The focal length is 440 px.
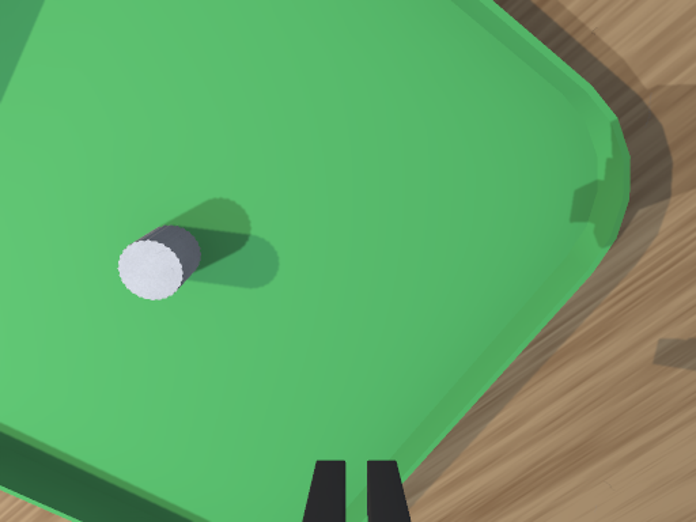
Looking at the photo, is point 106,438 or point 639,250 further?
point 106,438

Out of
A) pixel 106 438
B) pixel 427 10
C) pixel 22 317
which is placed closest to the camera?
pixel 427 10

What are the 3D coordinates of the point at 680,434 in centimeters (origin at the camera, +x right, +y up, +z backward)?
(17.1, -8.9, -22.7)

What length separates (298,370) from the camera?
0.206 m

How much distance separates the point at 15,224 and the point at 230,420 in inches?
4.96

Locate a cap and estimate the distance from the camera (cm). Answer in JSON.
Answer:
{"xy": [159, 261], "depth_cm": 16.3}

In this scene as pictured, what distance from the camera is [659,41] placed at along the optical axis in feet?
0.553

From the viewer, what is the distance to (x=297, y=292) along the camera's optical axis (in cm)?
19.4

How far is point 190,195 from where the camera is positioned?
0.179m

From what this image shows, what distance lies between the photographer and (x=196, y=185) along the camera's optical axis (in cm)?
17.8

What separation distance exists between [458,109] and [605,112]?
51 millimetres

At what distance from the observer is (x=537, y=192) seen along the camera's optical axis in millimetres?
183

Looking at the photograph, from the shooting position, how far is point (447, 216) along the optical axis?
0.185m

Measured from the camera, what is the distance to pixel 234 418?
213mm

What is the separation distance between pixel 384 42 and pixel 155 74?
3.38 inches

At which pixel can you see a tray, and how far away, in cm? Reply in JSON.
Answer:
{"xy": [313, 227], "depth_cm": 18.5}

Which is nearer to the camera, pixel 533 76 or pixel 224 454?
pixel 533 76

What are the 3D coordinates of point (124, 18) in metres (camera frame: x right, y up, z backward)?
(-0.080, 0.087, -0.159)
